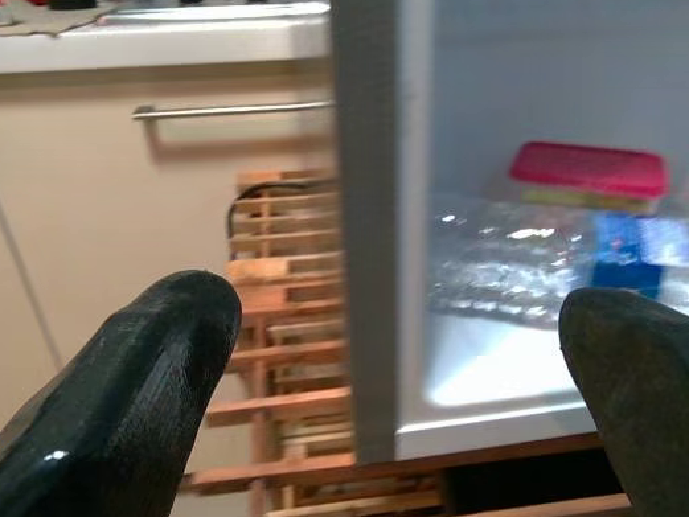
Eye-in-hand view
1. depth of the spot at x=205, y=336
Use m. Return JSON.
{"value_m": 0.086}
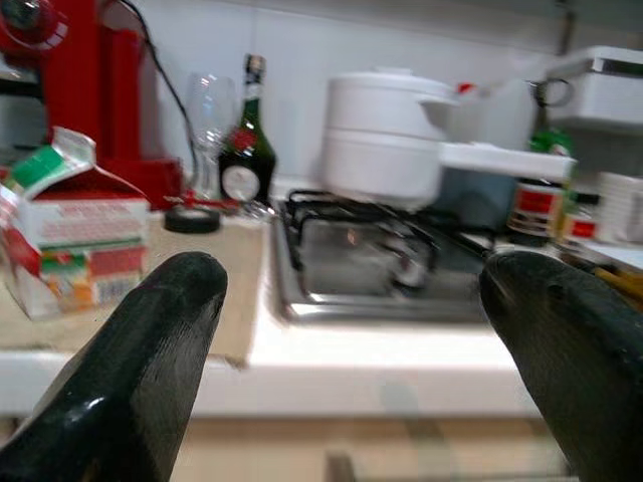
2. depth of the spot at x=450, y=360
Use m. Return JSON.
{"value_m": 0.253}
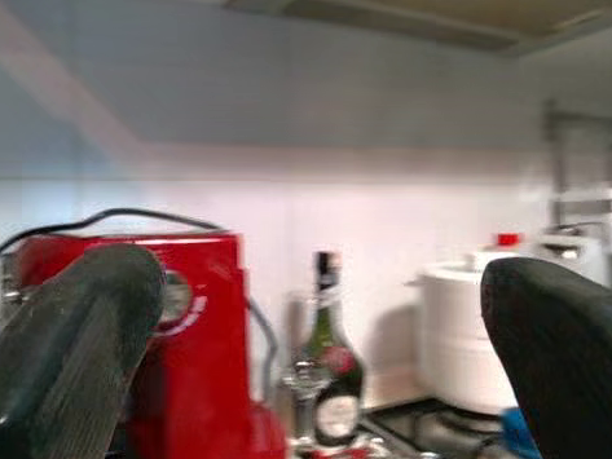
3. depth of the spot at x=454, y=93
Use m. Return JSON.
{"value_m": 0.904}
